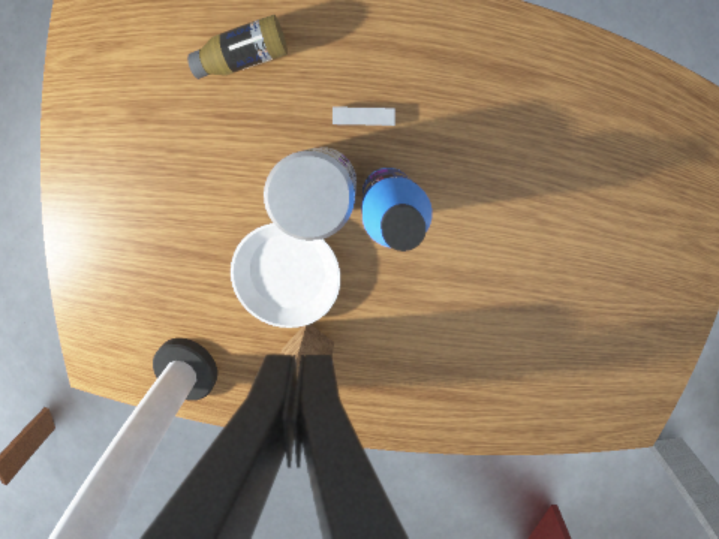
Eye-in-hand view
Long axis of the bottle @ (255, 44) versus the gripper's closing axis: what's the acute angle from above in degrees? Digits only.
15
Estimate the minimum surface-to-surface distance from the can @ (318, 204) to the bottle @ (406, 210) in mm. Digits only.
7
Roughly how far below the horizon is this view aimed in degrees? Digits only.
71
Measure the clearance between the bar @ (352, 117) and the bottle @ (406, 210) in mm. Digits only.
44
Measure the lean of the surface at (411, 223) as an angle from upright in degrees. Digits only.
90
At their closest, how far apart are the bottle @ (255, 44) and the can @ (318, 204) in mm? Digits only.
100
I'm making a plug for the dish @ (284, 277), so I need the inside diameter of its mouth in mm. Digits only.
116
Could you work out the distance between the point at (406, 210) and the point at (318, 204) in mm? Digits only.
86
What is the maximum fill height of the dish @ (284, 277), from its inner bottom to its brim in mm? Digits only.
16
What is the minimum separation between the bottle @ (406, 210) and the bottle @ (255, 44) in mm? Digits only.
150
